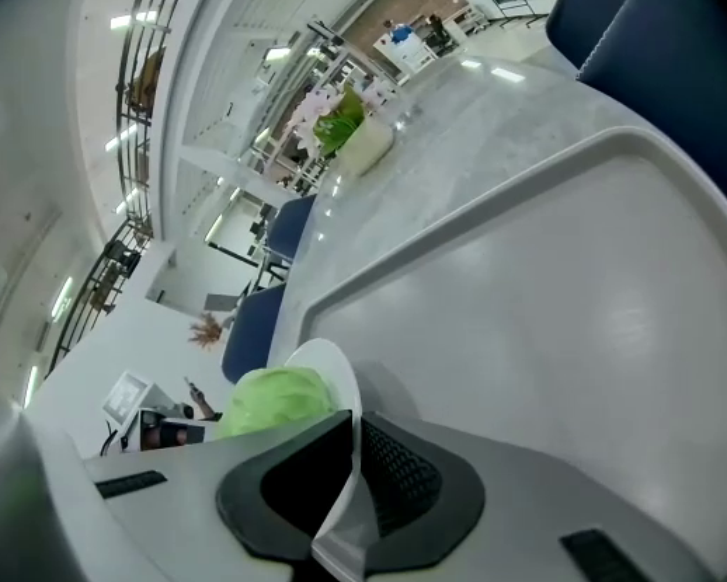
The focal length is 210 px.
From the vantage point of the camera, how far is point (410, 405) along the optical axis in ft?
0.437

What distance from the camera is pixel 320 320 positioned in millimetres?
292

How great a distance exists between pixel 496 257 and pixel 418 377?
0.323 ft

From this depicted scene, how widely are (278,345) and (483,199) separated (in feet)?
1.457

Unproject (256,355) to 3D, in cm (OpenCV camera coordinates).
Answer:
(-31.4, 18.5, 56.0)

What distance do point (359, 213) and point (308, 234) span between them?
30.5 centimetres

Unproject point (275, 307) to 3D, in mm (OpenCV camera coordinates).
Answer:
(-284, 52, 654)

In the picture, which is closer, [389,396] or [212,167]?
[389,396]

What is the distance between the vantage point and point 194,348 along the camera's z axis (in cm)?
242.8

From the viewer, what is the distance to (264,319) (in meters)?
0.627

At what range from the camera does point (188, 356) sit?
2338 mm

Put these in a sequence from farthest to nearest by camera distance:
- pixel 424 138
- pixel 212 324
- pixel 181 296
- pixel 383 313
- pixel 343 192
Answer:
pixel 181 296 > pixel 212 324 > pixel 343 192 > pixel 424 138 > pixel 383 313

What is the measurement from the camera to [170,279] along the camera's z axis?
397.6cm

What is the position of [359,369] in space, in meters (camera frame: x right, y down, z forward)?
(-0.003, 0.074, 0.190)

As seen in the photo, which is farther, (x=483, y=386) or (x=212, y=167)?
(x=212, y=167)

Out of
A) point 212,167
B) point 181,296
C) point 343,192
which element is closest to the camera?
point 343,192

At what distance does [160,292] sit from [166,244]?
3.689ft

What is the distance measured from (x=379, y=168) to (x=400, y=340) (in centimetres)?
37.6

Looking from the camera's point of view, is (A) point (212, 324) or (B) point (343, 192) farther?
(A) point (212, 324)

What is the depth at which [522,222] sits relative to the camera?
4.84 inches

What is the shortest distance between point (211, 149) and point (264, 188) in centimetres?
93.9

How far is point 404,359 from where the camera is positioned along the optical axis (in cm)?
15.6

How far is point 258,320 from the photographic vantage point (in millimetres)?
618
